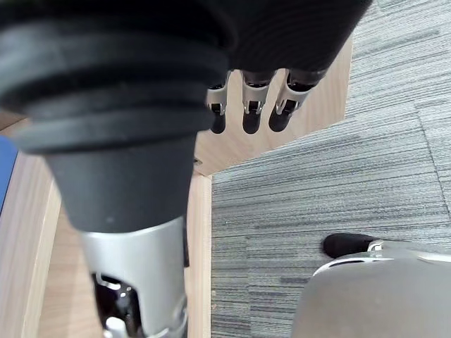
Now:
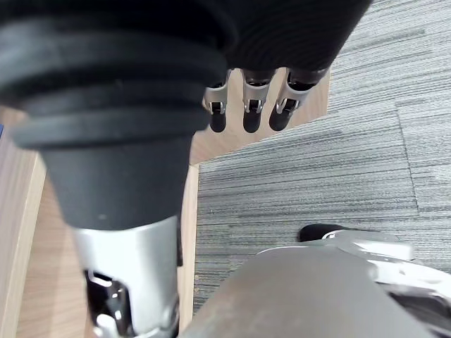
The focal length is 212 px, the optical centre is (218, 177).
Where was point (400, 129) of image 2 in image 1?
[423, 131]
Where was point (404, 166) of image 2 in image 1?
[430, 169]
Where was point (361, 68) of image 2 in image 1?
[376, 72]
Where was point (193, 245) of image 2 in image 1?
[209, 259]
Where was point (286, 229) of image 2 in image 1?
[307, 240]
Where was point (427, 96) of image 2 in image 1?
[448, 97]
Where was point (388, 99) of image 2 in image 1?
[407, 101]
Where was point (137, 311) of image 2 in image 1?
moved
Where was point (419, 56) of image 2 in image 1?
[436, 57]
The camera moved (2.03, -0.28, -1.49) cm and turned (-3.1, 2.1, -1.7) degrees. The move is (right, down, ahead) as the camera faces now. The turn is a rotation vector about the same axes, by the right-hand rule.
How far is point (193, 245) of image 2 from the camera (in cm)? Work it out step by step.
Match in image 1: (209, 259)
Lens distortion: small
Without the rotation = (209, 259) rotated by (3.1, -2.1, 1.7) degrees = (199, 246)
Disparity in x = 199 - 193 = 6 px, too small to triangulate
Depth ~ 68.3 cm
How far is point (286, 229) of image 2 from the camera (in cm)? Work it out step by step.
Match in image 1: (307, 240)
Lens distortion: small
Without the rotation = (307, 240) rotated by (3.1, -2.1, 1.7) degrees = (295, 229)
Disparity in x = 295 - 286 = 9 px, too small to triangulate
Depth ~ 59.2 cm
